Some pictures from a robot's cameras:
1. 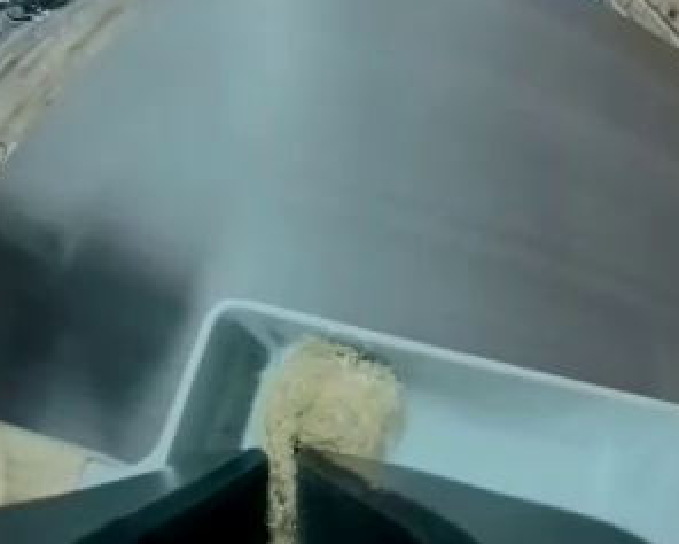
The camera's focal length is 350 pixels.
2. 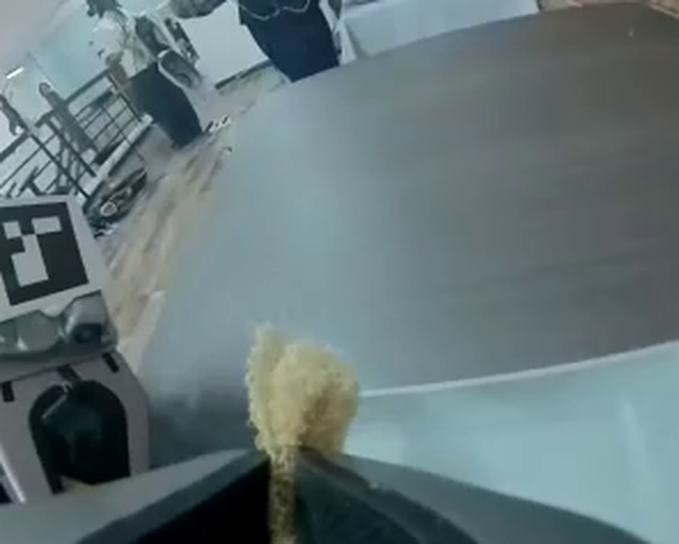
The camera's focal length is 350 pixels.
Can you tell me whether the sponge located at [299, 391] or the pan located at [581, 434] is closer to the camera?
The sponge
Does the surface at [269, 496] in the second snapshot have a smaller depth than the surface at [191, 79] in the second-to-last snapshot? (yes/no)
Yes
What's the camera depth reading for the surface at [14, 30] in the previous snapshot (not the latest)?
1388 mm
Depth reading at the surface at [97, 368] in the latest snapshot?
179 mm
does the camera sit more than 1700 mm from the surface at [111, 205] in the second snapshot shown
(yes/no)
Yes
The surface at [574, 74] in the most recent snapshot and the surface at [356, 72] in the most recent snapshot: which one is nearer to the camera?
The surface at [574, 74] in the most recent snapshot
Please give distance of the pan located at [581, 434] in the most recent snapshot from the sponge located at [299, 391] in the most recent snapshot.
151 mm
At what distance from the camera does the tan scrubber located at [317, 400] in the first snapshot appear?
114 mm
